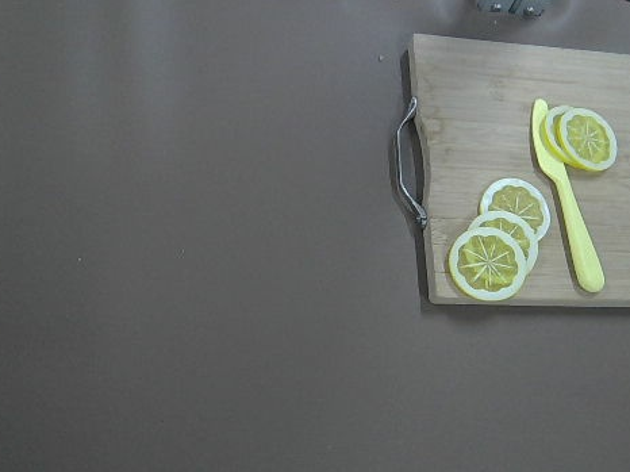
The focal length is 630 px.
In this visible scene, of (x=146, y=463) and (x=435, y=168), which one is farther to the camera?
(x=435, y=168)

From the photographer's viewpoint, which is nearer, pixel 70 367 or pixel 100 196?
pixel 70 367

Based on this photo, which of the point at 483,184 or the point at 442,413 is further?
the point at 483,184

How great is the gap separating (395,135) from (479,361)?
19.6 centimetres

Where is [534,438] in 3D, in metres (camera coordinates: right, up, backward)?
(0.160, -0.147, -0.444)

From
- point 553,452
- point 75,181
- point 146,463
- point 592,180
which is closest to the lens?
point 146,463

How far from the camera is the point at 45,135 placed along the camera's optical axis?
48.5 cm

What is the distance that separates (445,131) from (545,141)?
0.276 ft

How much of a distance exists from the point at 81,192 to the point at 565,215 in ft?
1.218

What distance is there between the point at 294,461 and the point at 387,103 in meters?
0.300

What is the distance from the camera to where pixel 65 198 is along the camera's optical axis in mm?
468

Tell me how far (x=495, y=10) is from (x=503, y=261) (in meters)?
0.260

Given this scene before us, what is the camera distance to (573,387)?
0.463 m

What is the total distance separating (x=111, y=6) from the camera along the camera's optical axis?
537 mm

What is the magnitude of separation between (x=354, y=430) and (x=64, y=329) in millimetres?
209

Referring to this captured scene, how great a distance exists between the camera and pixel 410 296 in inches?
18.64

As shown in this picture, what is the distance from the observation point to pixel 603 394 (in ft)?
1.521

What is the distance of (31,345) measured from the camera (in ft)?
1.396

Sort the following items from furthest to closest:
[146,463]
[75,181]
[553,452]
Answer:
[75,181], [553,452], [146,463]

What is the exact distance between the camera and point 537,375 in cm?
46.3

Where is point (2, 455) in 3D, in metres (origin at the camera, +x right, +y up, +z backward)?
(-0.196, -0.137, -0.398)

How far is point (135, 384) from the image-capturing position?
1.391ft

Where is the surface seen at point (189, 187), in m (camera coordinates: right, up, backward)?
(-0.094, 0.037, -0.484)
